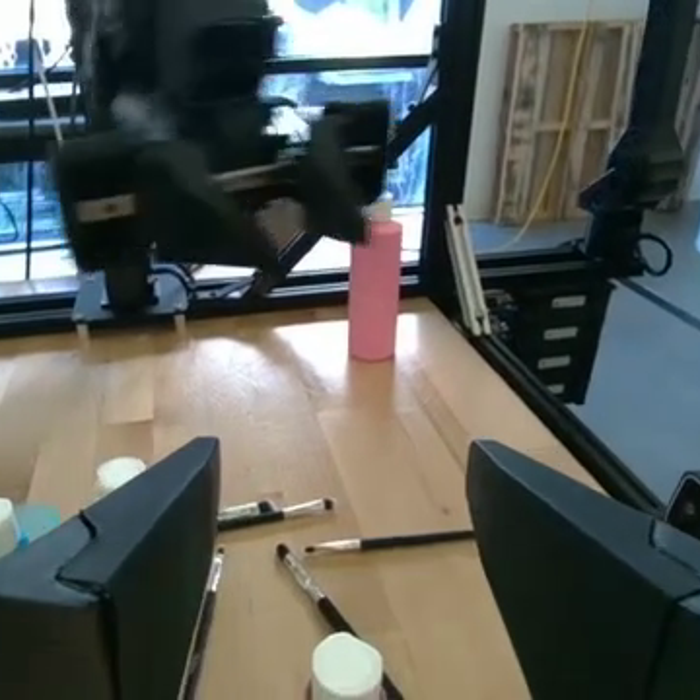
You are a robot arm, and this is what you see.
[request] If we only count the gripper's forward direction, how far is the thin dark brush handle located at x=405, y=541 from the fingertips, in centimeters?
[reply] 25.6
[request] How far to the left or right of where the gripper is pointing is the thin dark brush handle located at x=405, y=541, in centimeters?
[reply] right 7.0
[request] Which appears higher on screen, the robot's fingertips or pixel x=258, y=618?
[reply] the robot's fingertips
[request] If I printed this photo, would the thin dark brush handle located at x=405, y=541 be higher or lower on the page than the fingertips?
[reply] lower
